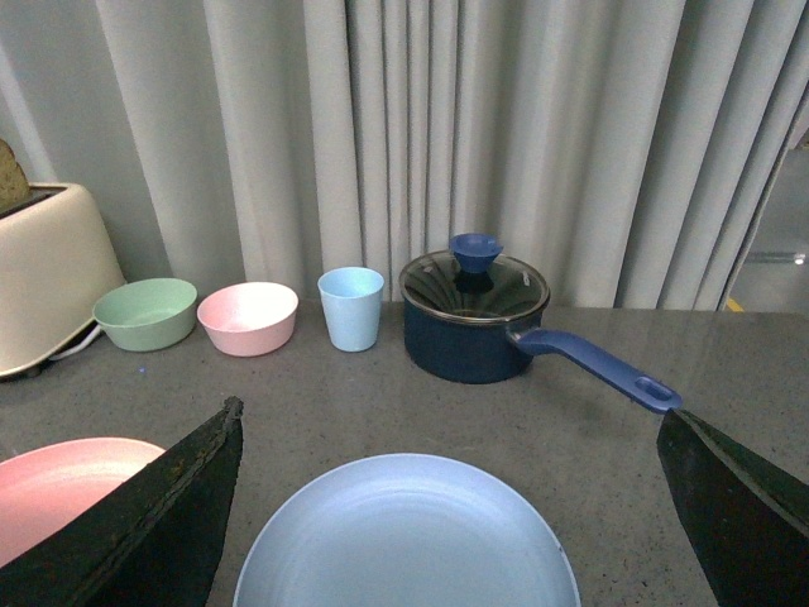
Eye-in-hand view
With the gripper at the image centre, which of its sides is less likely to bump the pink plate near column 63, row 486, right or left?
Right.
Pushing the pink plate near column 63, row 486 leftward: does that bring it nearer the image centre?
No.
